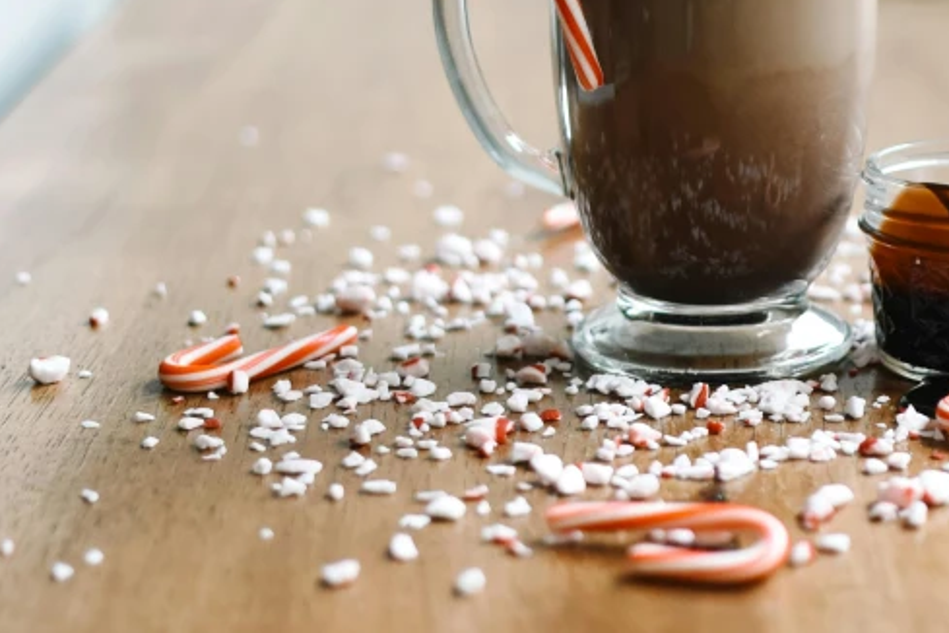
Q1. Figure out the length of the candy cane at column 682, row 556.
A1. around 58 mm

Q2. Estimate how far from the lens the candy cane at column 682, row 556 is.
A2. around 639 mm

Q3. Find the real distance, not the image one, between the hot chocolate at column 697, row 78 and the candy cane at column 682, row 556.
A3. around 161 mm

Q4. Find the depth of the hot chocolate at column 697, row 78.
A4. around 751 mm

